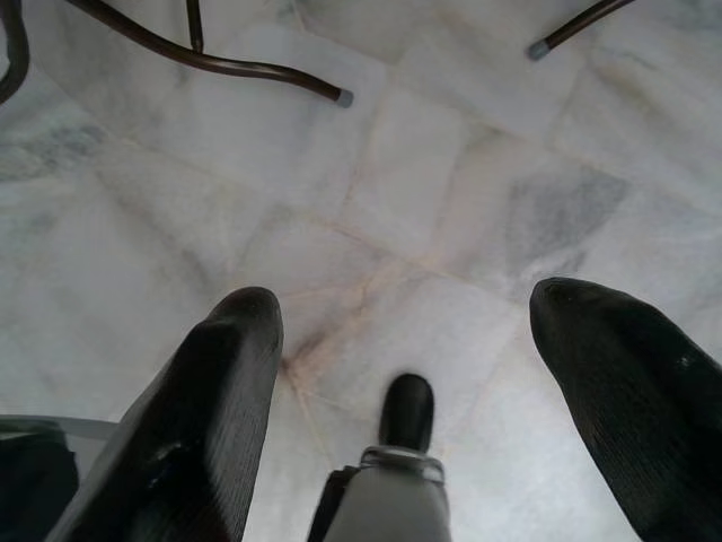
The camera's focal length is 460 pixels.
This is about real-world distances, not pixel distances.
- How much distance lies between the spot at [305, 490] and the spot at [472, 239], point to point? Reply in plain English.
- The distance is about 0.431 m.
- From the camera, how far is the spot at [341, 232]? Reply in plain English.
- The depth is 0.698 m.
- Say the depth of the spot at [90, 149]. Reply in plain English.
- Approximately 0.764 m.
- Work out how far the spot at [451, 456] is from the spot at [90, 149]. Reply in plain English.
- Close to 0.757 m.
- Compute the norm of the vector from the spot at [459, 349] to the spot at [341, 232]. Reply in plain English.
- Around 0.248 m.
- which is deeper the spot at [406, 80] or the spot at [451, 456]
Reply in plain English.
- The farther one is the spot at [406, 80].
